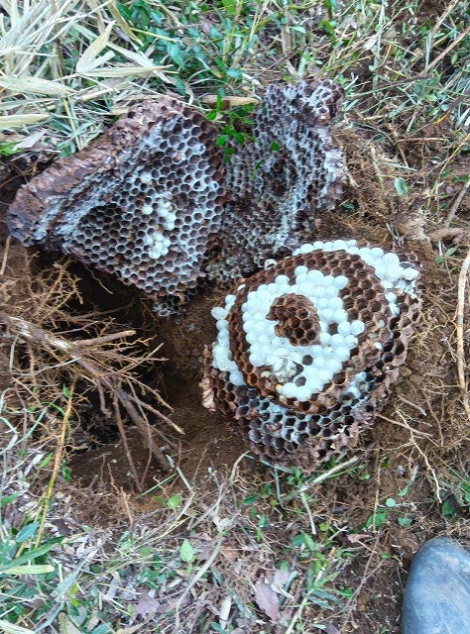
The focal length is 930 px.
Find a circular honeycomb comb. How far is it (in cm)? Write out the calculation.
Location: (311, 349)
Edges: (246, 436), (385, 252)
Size in pixels = √((385 − 246)² + (436 − 252)²) = 231 px
Actual size ≈ 20.8 cm
Depth = focal length × actual size ÷ size in pixels = 930 × 20.8 ÷ 231 = 83.7 cm
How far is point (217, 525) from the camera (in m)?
0.87
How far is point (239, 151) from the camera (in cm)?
94.5
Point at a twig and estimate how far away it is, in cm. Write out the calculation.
Location: (55, 467)
Edges: (37, 546), (72, 383)
Size in pixels = √((72 − 37)² + (546 − 383)²) = 167 px
Actual size ≈ 15.2 cm
Depth = focal length × actual size ÷ size in pixels = 930 × 15.2 ÷ 167 = 84.6 cm
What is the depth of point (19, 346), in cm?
91.7
